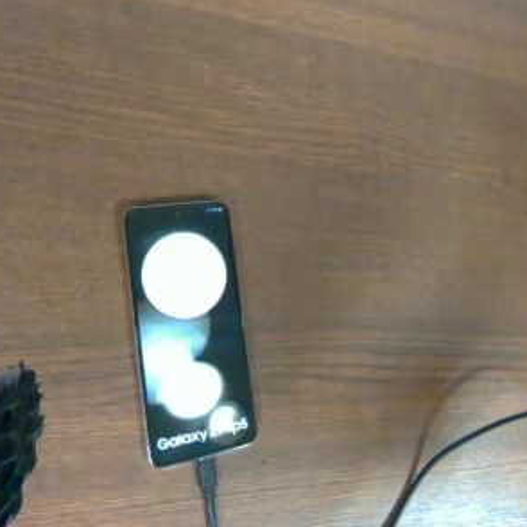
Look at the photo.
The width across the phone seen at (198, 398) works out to 70 millimeters.
